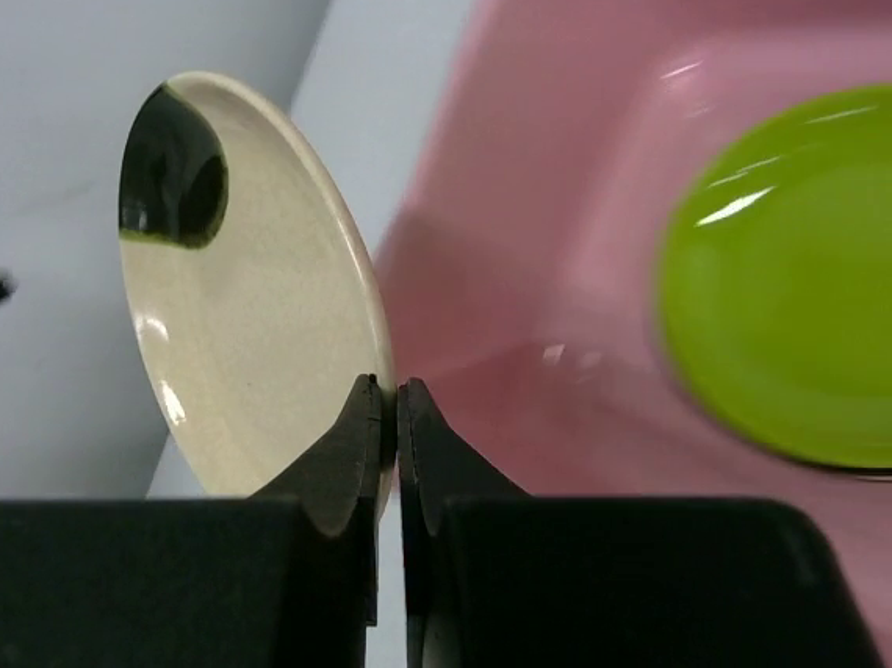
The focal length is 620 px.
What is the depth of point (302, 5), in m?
0.747
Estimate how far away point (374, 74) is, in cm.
58.3
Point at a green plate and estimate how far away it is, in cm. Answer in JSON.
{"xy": [775, 268], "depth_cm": 29.5}
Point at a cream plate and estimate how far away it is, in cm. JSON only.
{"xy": [254, 299], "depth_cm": 20.0}
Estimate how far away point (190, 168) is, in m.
0.201
